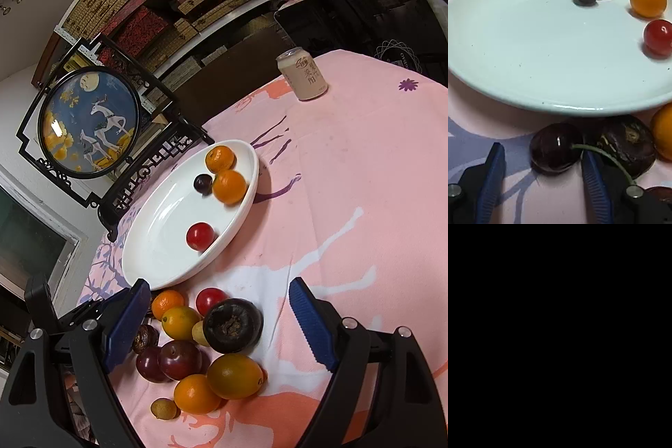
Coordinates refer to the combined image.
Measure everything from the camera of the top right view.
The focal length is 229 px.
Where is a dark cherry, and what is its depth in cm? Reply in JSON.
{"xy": [555, 153], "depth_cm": 11.4}
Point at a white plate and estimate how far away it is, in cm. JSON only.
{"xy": [513, 47], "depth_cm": 19.4}
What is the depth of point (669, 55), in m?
0.175
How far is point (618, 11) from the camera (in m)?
0.231
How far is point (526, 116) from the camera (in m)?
0.155
